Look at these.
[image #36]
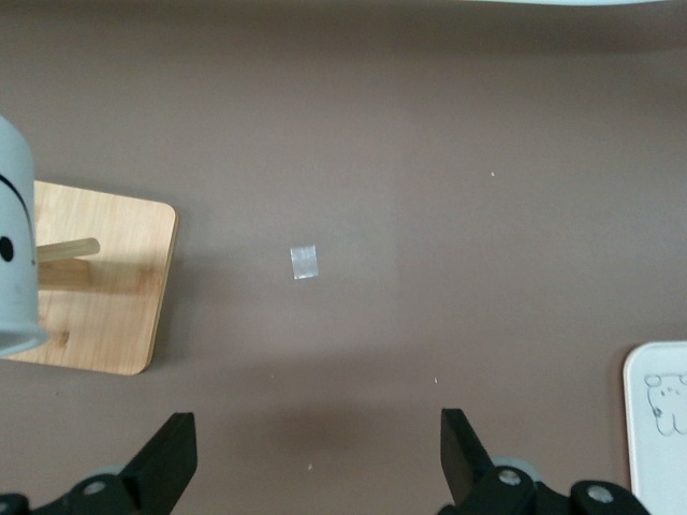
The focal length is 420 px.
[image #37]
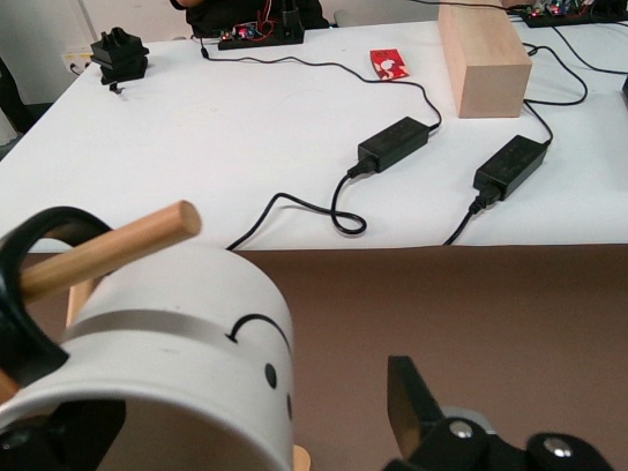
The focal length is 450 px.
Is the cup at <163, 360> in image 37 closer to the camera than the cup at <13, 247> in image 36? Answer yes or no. yes
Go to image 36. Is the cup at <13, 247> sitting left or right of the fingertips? left
